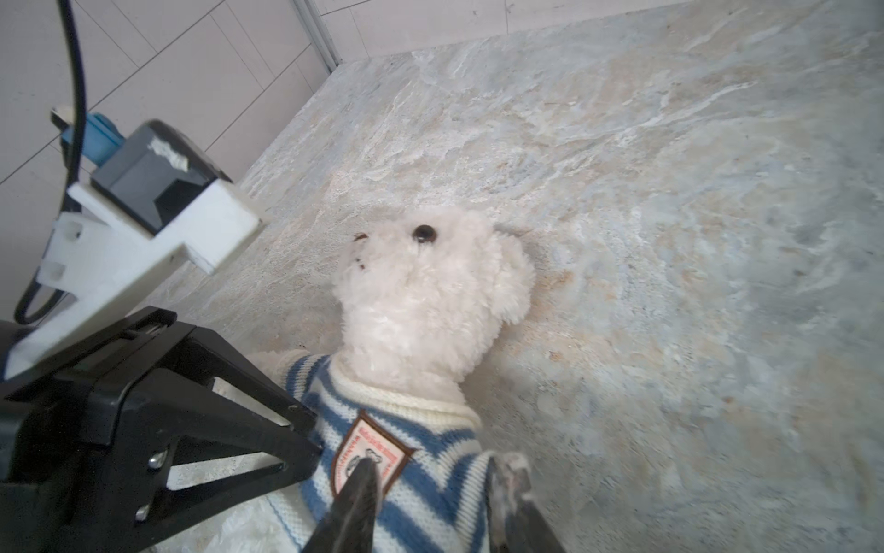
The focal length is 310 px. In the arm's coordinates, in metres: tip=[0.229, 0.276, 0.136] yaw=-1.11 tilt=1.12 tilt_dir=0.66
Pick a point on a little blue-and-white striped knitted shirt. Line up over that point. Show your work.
Little blue-and-white striped knitted shirt: at (431, 517)
Spot straight below the gripper: (459, 490)
Offset right in the image ≈ -0.012 m
Offset up in the image ≈ -0.008 m
Image right, in the arm's axes = (cos(yaw), sin(yaw)) = (cos(-1.11), sin(-1.11)) = (0.445, -0.896)
Image up, in the arm's axes = (-sin(yaw), cos(yaw)) = (0.896, 0.445)
Move = offset right × image right + offset up × image up = -0.012 × (0.445, -0.896) + (-0.008) × (0.896, 0.445) = (-0.013, 0.007) m
Target = tip + move = (0.229, 0.276) + (-0.013, 0.007) = (0.216, 0.283) m
Length of the move = √((-0.013)² + 0.007²) = 0.015 m
Lined up before the move (within 0.02 m)? 0.015 < 0.02, so yes
